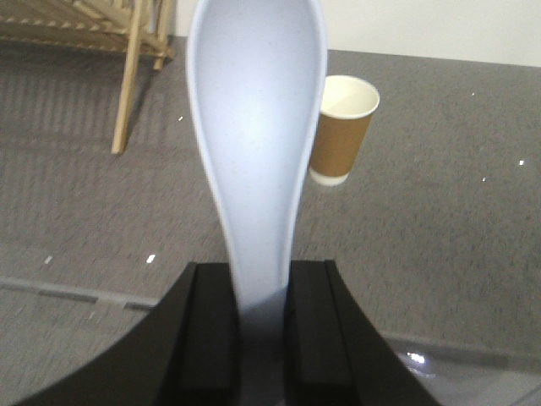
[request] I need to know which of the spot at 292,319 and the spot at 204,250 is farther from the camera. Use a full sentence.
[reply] Of the pair the spot at 292,319 and the spot at 204,250, the one farther out is the spot at 204,250.
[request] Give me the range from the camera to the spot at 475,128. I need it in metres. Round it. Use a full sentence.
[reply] The z-distance from the camera to the spot at 475,128 is 0.68 meters.
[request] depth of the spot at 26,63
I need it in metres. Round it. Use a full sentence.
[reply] The range from the camera to the spot at 26,63 is 0.79 meters.
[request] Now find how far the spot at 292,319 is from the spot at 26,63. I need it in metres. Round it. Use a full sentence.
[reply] The estimated distance from the spot at 292,319 to the spot at 26,63 is 0.87 meters.
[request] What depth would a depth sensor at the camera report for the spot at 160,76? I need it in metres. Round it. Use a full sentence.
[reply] Looking through the camera, the spot at 160,76 is about 0.77 meters away.
